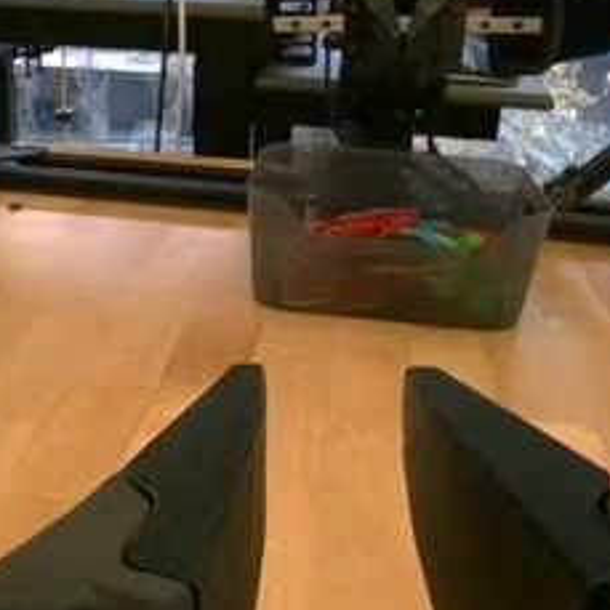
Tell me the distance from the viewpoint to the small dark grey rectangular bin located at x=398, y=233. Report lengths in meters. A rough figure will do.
0.56 meters
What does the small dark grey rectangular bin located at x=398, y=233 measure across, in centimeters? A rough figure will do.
11 centimeters
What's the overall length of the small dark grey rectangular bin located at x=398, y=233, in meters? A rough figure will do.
0.19 meters
